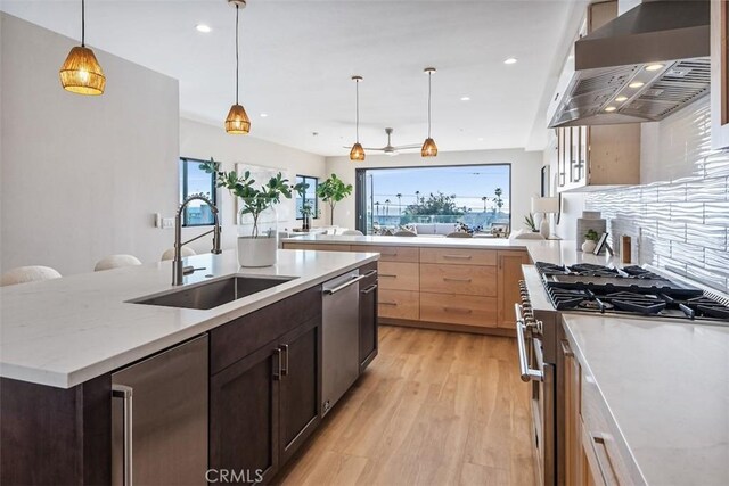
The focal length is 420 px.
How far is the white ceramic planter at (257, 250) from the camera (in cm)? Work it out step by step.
Edge pixels: (237, 251), (276, 251)
Physical span ≈ 20.8 cm
Span in the image = 276 - 237 = 39 px
Distance from the camera = focal length * physical span / span in the image = 420 * 20.8 / 39 = 224.0 cm
